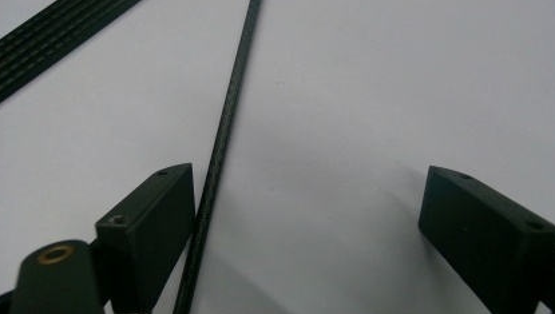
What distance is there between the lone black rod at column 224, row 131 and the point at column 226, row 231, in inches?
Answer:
1.6
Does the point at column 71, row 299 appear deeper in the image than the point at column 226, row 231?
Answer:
No.
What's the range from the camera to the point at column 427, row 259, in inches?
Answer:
4.0
